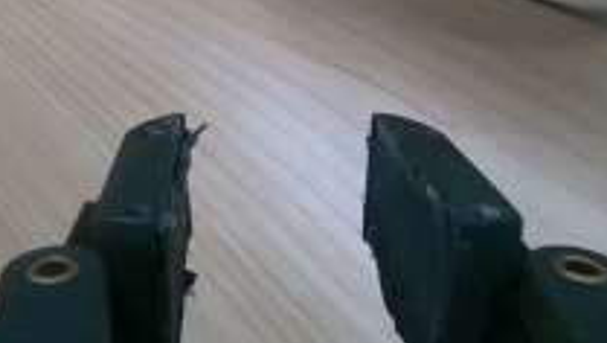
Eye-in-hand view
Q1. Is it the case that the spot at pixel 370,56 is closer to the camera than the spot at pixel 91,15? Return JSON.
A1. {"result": true}

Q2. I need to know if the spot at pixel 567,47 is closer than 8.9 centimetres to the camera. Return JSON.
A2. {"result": false}

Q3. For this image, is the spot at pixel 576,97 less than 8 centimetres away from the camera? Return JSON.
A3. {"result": false}

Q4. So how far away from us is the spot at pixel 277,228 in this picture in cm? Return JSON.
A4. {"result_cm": 18.9}

